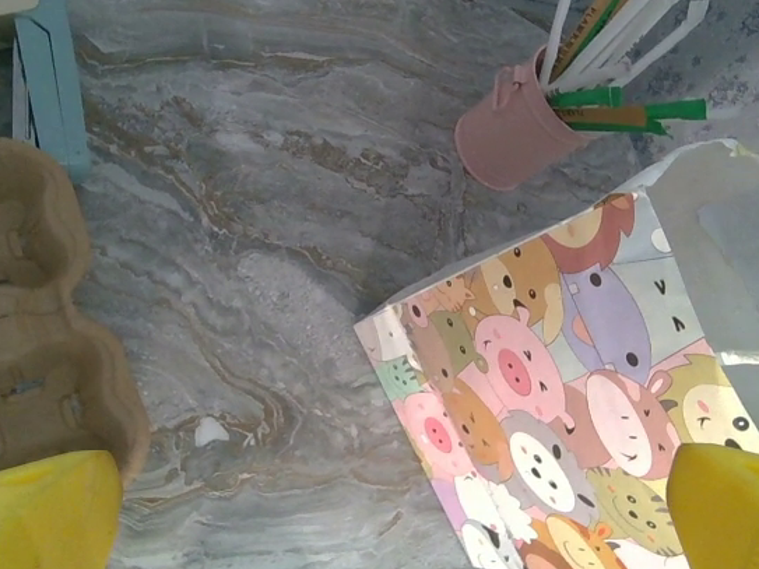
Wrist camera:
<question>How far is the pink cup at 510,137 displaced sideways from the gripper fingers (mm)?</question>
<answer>Right 110 mm.</answer>
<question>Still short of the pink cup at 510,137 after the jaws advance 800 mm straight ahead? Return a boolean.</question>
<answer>False</answer>
